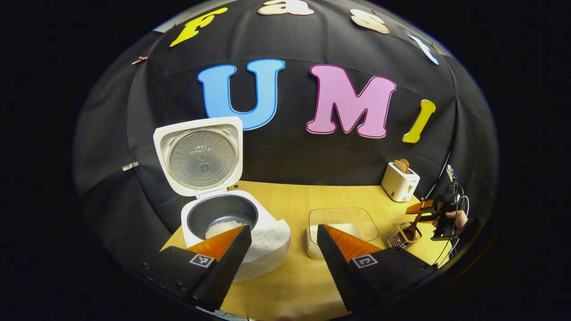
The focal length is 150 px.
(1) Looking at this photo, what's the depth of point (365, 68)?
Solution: About 13.2 inches.
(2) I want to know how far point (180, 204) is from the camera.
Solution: About 26.2 inches.
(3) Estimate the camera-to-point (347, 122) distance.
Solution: About 18.6 inches.
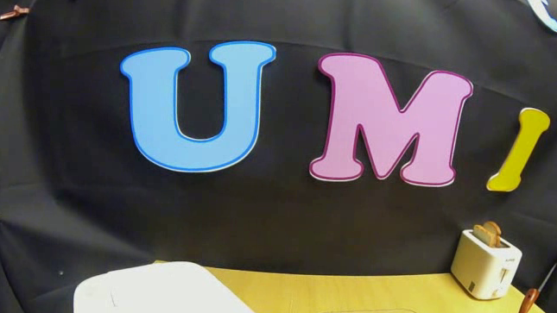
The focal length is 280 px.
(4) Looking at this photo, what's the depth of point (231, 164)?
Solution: About 22.8 inches.
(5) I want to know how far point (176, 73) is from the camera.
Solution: About 21.1 inches.
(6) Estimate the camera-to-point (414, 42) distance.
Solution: About 19.2 inches.
